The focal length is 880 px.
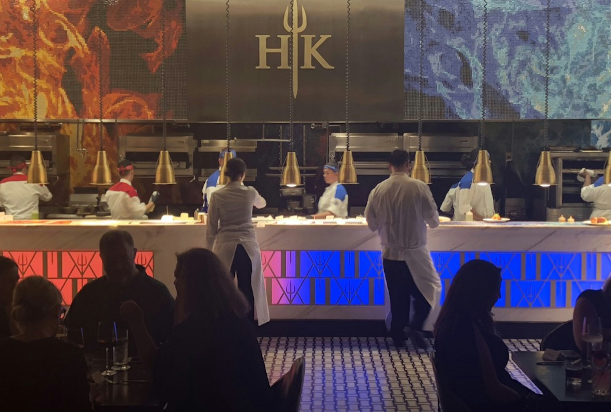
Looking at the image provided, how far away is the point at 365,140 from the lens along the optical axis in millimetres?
11269

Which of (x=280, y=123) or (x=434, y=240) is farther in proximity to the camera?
(x=280, y=123)

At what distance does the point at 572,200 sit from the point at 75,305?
8235 millimetres

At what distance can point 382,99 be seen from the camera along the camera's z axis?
951 cm

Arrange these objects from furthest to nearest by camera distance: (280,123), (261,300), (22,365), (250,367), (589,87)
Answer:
(280,123) > (589,87) > (261,300) > (250,367) > (22,365)

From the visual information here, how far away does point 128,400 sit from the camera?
3.39m

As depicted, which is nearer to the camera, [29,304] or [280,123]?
[29,304]

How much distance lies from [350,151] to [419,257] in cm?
170

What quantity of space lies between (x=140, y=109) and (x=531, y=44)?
170 inches

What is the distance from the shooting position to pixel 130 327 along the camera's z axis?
3900 millimetres

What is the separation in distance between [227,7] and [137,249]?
2802 mm

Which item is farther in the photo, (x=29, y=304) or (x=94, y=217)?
(x=94, y=217)

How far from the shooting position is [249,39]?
946 cm

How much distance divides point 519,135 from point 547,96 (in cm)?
275

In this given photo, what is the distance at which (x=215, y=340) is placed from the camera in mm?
3500

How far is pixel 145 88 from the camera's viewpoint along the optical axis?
9.72m

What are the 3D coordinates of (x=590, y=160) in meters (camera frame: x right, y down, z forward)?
(3.56, -0.57, 11.12)

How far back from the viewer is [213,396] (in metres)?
3.50

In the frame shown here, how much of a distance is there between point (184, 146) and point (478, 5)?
4.04 m

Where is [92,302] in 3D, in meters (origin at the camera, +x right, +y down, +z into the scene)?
(-1.10, 0.50, 4.50)

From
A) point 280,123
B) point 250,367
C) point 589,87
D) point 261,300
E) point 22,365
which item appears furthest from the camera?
point 280,123

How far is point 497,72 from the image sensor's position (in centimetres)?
962

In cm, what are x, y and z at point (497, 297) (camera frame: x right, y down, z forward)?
(87, 42, 400)
